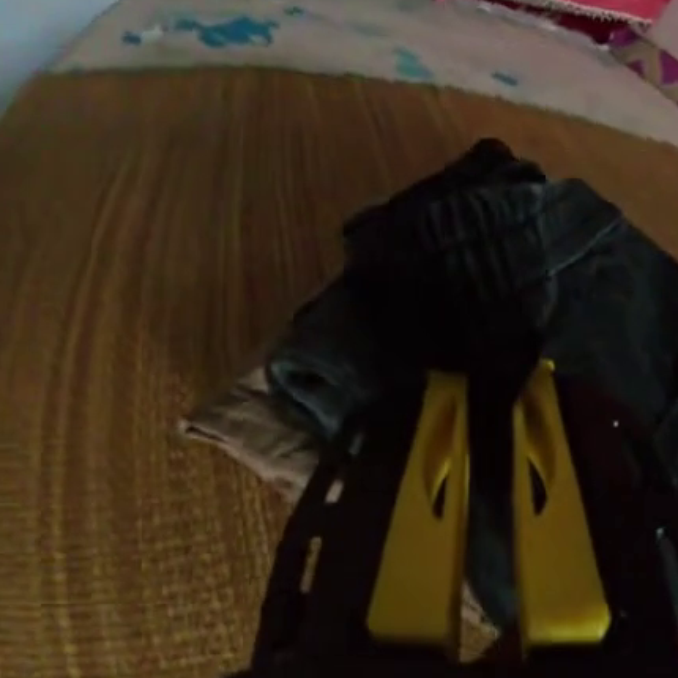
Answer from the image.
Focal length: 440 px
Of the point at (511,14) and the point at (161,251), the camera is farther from the point at (511,14).
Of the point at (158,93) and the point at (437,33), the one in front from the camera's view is the point at (158,93).
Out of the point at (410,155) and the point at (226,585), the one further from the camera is the point at (410,155).
